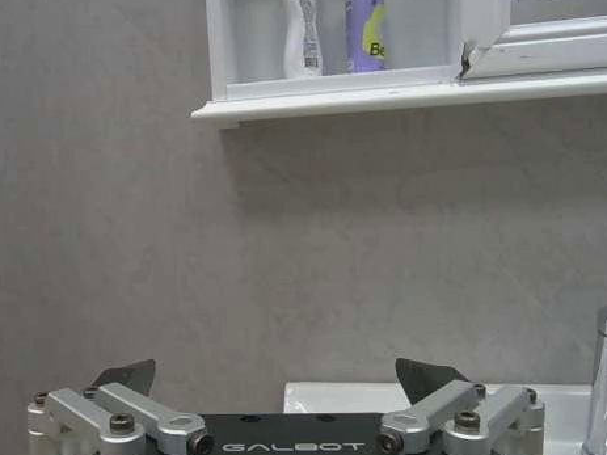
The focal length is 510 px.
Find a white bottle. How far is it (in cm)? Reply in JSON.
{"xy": [302, 60], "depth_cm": 59.8}
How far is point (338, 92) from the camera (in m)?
0.561
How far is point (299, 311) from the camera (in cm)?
71.9
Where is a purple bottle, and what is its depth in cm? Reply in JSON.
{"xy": [366, 1], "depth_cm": 57.6}
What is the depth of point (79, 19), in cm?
71.2
